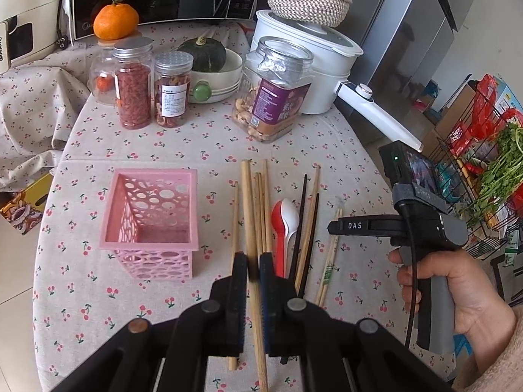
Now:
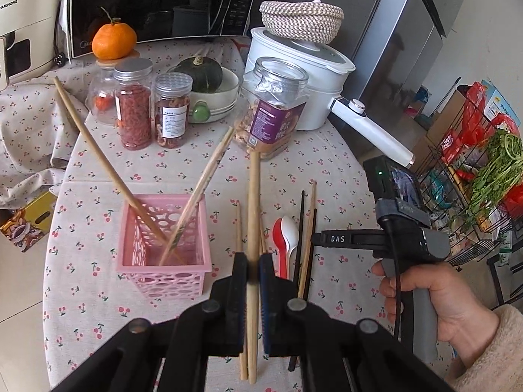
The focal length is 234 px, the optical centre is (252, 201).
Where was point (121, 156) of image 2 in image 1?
[119, 135]
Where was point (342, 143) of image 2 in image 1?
[348, 129]
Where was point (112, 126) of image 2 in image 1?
[112, 106]
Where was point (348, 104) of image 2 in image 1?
[355, 88]
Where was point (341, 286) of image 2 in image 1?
[341, 276]
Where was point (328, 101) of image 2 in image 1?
[334, 85]
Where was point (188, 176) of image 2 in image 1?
[186, 155]
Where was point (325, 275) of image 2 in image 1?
[325, 263]
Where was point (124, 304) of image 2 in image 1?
[112, 284]
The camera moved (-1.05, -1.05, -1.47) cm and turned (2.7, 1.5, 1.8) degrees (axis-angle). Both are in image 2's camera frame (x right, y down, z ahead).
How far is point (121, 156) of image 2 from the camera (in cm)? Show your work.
In image 1: (119, 135)
Lens distortion: too large to triangulate
Estimated depth ≈ 34.0 cm
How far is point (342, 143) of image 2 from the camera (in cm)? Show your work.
In image 1: (348, 129)
Lens distortion: too large to triangulate
Estimated depth ≈ 52.3 cm
